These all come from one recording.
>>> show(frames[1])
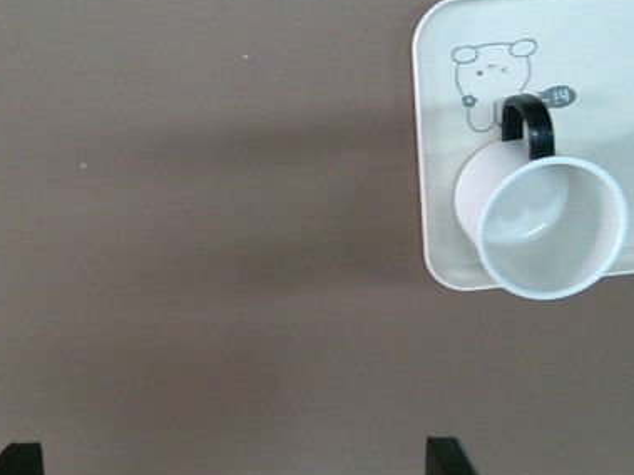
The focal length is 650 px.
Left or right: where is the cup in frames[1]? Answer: Right.
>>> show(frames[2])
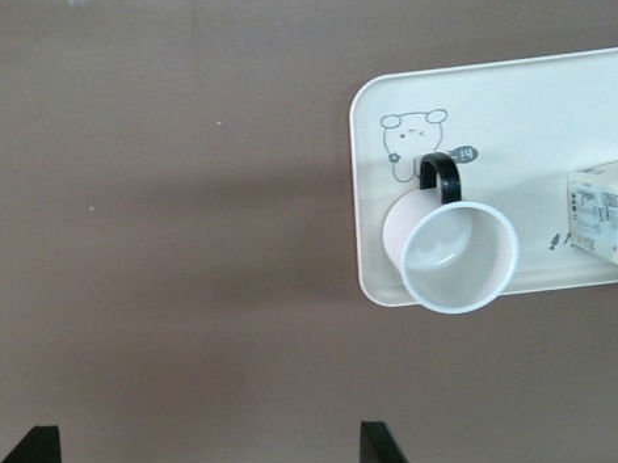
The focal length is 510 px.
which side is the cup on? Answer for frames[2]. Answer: Right.
